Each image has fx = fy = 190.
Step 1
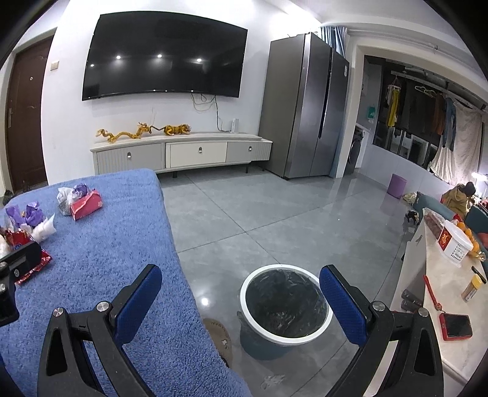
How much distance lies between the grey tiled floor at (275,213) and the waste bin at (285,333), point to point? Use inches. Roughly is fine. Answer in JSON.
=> {"result_in": 37}
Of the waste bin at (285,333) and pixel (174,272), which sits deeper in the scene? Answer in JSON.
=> {"result": "waste bin at (285,333)"}
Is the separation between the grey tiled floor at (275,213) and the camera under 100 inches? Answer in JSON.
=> {"result": true}
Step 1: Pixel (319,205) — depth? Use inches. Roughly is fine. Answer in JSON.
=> {"result_in": 64}
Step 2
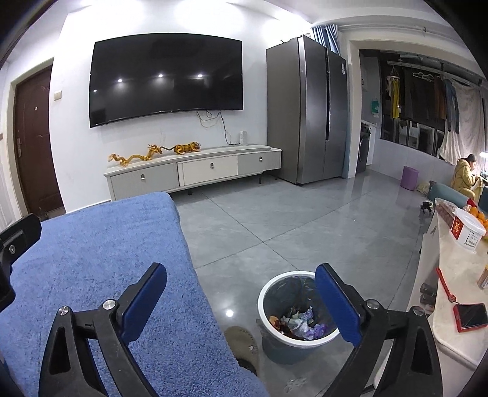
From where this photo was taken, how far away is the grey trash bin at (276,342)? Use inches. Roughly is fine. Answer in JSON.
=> {"result_in": 15}
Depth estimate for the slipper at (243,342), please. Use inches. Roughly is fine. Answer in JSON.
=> {"result_in": 20}
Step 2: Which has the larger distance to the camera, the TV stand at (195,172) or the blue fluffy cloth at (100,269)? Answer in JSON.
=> {"result": "TV stand"}
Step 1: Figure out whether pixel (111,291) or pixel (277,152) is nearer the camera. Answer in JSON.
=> {"result": "pixel (111,291)"}
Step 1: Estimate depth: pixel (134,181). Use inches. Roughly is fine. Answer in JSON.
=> {"result_in": 17}
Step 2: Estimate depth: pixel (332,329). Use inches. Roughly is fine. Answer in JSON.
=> {"result_in": 15}
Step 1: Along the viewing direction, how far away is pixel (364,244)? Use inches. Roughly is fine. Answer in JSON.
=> {"result_in": 45}
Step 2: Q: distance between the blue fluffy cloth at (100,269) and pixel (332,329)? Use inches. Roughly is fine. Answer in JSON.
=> {"result_in": 22}
